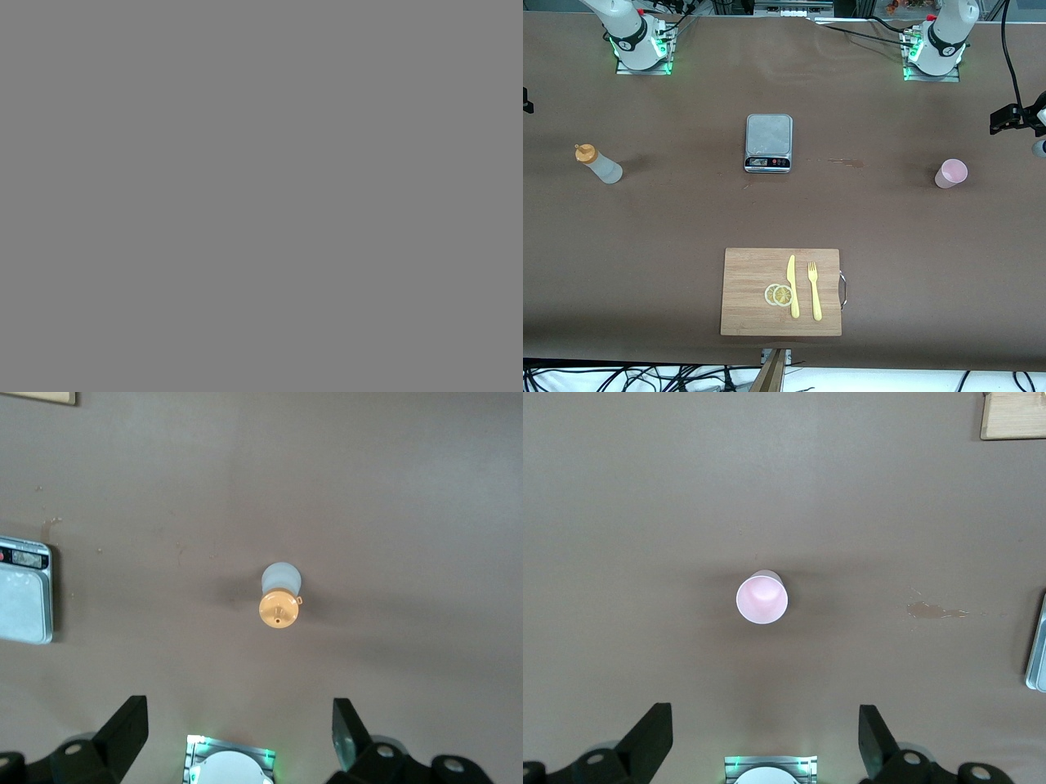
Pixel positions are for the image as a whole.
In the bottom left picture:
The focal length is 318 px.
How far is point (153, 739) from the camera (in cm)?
69.9
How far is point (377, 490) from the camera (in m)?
0.52
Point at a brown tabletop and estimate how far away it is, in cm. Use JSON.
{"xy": [393, 498], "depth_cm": 52.0}
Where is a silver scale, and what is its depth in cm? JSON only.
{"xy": [22, 589], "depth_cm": 57.6}
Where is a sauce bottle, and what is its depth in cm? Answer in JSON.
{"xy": [280, 596], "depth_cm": 41.7}
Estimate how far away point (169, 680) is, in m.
0.65
